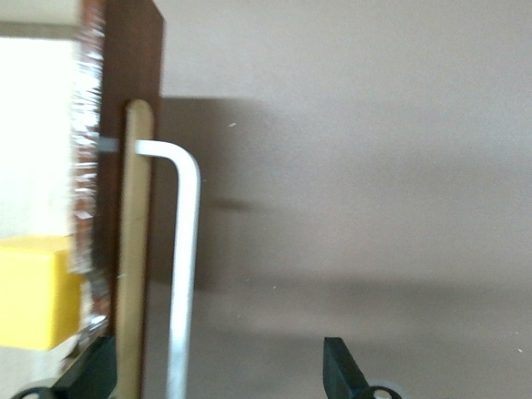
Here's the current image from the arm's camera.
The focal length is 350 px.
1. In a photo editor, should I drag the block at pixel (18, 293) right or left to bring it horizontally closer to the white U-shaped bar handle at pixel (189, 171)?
Right
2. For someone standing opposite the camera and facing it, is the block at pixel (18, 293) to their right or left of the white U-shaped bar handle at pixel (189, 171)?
Right
